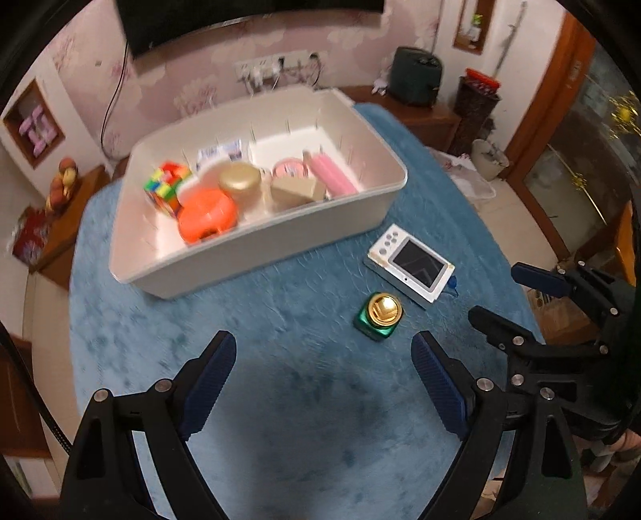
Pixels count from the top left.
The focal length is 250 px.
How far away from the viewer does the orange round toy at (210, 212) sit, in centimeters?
25.2
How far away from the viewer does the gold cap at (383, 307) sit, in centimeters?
21.1
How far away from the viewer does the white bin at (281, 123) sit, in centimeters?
35.1
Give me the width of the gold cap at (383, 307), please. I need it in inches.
1.3
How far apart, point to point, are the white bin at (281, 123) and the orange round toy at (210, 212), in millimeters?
209
